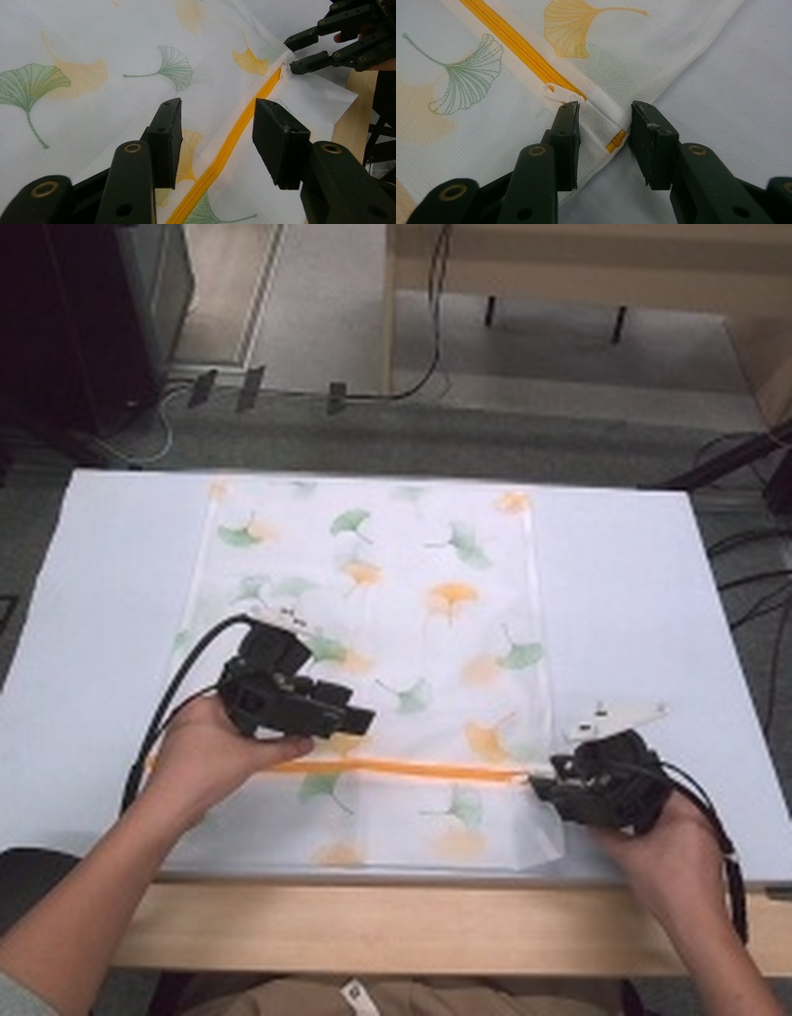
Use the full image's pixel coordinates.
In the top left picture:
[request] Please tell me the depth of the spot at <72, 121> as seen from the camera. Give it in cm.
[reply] about 14.1 centimeters
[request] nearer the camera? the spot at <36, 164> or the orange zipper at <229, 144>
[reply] the spot at <36, 164>
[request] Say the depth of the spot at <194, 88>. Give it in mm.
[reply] about 187 millimeters
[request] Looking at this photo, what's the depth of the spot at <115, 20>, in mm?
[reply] about 183 millimeters
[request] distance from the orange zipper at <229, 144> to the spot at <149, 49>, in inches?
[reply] about 4.4 inches
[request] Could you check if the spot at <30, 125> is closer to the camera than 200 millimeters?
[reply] yes
